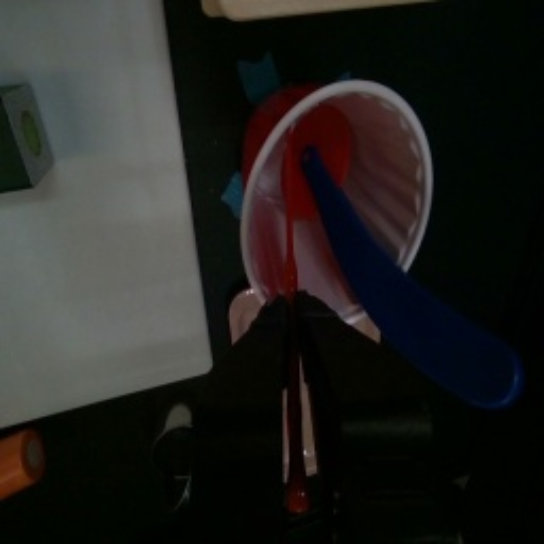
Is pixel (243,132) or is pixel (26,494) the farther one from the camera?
pixel (26,494)

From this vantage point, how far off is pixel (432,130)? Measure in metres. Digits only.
0.293

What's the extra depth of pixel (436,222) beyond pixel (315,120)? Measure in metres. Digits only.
0.089

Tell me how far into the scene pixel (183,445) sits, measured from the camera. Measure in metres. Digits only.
0.353

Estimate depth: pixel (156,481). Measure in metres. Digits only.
0.382

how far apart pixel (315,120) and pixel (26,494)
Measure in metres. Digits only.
0.397

